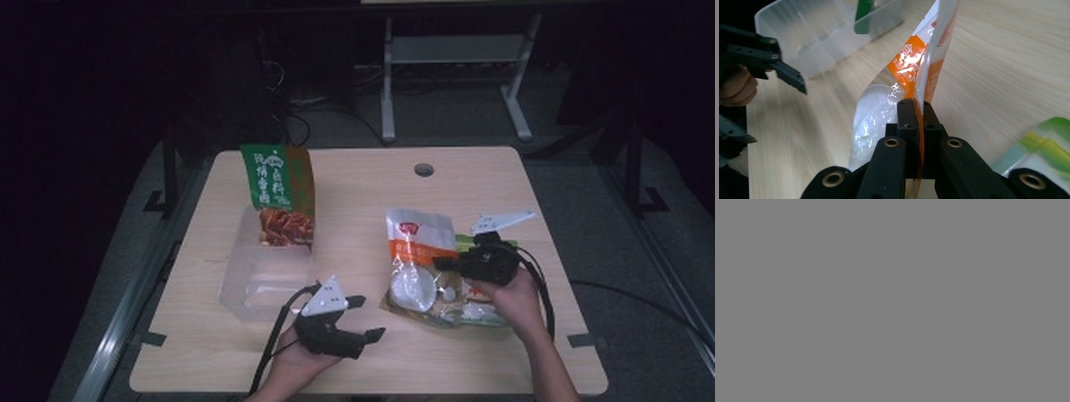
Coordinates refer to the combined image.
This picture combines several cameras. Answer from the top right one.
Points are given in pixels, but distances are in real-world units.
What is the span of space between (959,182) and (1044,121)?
0.173 m

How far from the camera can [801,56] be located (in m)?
0.276

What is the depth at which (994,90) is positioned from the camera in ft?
0.690

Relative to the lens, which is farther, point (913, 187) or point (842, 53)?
point (842, 53)

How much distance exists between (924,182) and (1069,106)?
0.160 metres

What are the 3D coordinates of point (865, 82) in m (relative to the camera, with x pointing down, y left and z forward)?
(-0.026, 0.045, 0.278)

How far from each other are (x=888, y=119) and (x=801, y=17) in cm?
34.0

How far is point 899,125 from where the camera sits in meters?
0.078

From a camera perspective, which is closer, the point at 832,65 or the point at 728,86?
the point at 728,86

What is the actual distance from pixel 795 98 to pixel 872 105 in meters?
0.204

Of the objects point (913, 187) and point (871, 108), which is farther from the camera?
point (871, 108)

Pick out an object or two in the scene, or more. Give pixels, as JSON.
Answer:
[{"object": "clear orange-printed plastic snack bag", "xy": [913, 67]}]

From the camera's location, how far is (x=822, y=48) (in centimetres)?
28.7

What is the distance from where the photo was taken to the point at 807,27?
1.237ft

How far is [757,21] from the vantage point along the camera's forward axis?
0.298m

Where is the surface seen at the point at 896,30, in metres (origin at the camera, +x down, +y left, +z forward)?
(-0.129, -0.005, 0.338)

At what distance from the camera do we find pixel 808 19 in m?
0.371

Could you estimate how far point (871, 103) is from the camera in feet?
0.531
